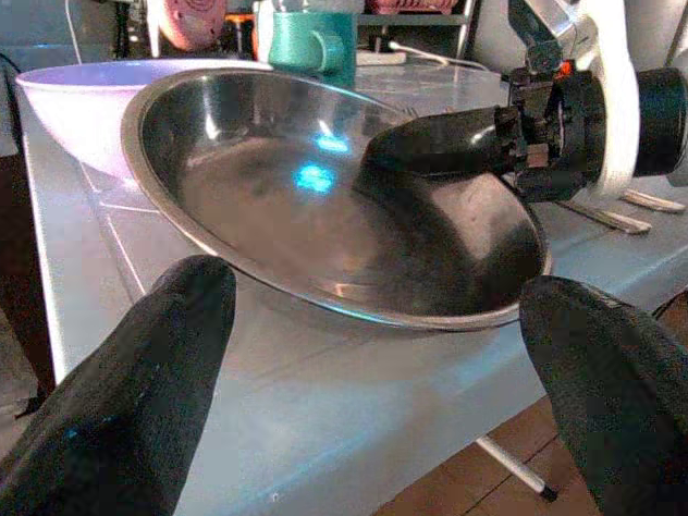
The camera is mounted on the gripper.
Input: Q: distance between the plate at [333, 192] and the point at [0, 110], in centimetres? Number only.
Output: 43
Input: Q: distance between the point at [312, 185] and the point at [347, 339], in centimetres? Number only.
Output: 10
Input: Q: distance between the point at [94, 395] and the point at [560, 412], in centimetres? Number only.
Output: 8
